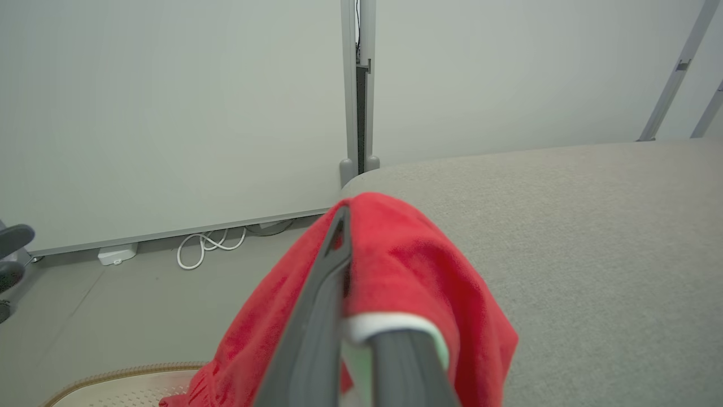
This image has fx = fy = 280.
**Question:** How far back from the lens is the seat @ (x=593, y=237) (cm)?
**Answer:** 30.6 centimeters

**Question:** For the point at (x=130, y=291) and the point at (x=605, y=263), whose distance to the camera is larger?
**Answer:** the point at (x=130, y=291)

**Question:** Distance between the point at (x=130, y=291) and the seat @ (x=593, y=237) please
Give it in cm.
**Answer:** 98.1 centimeters

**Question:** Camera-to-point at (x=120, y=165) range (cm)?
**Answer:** 66.2 centimeters

